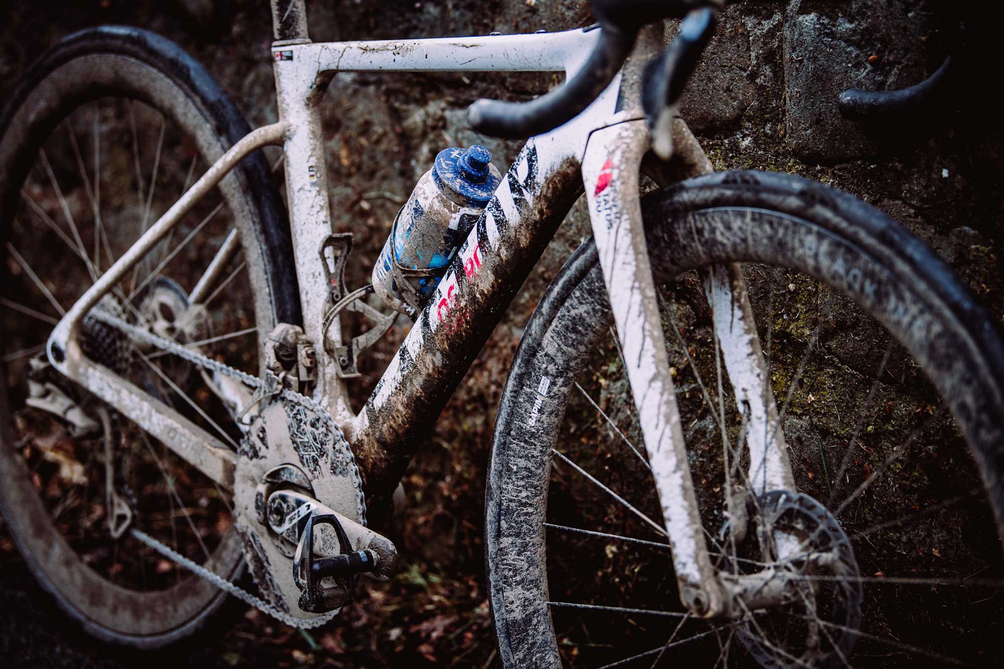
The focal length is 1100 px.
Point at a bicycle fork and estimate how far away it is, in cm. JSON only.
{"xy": [650, 357], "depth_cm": 93.2}
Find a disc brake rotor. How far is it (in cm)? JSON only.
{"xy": [807, 582], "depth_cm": 89.7}
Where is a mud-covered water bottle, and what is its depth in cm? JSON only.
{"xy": [432, 227], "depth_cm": 112.0}
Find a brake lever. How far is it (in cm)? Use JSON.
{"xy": [673, 76], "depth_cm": 82.4}
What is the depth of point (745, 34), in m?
1.228
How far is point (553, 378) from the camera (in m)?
1.041
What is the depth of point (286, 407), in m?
1.247
